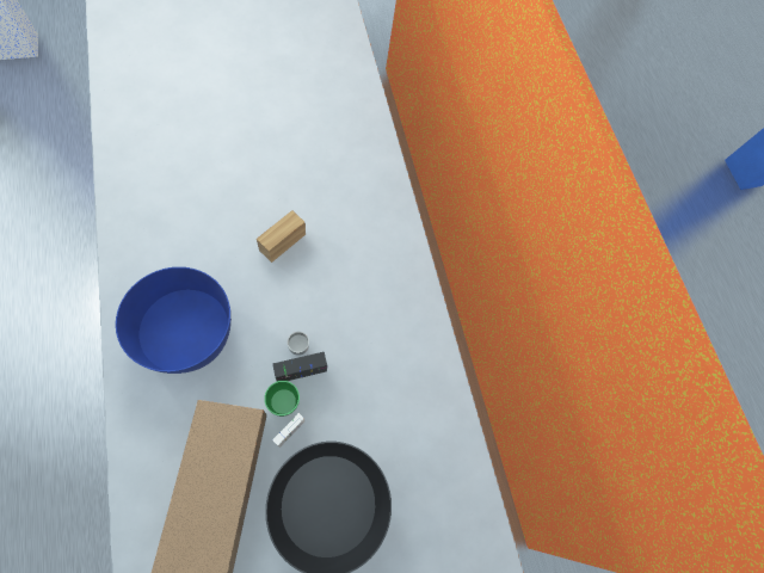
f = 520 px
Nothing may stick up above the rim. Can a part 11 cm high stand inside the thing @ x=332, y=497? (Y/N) N.
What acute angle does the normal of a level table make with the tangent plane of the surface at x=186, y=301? About 90 degrees.
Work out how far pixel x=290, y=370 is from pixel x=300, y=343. About 7 cm.
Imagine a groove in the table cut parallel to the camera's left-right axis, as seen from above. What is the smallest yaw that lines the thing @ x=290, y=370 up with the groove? About 15 degrees.
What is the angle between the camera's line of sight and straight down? About 23 degrees.
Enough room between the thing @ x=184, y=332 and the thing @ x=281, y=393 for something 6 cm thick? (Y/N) Y.
